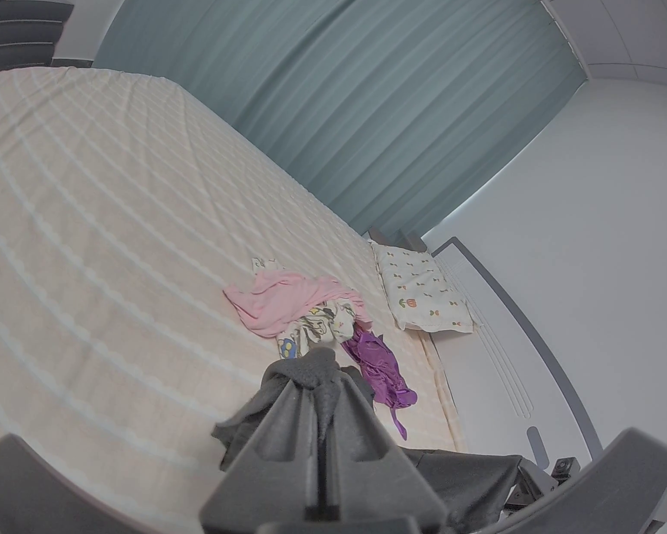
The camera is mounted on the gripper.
<question>how much farther is the spot at (194, 127) compared to the spot at (132, 263)</question>
<answer>roughly 43.7 cm</answer>
<question>Looking at this photo, what's the depth of the spot at (451, 98)?</question>
<answer>roughly 119.1 cm</answer>
<question>Give the depth of the spot at (507, 321) relative to the camera.</question>
<answer>roughly 82.4 cm</answer>
<question>Estimate how far from the lens the spot at (150, 277) is.</question>
<answer>roughly 30.2 cm</answer>
<question>Camera distance of the spot at (475, 260)?</question>
<answer>roughly 116.4 cm</answer>
<question>Could you tell me how far apart the spot at (132, 263) and the spot at (475, 260) really are?</question>
<answer>roughly 144.1 cm</answer>
<question>What's the depth to the spot at (243, 98)?</question>
<answer>roughly 120.0 cm</answer>
<question>Estimate, in the real 3D scene, the distance from the spot at (507, 321) to the spot at (194, 127).</question>
<answer>roughly 156.3 cm</answer>
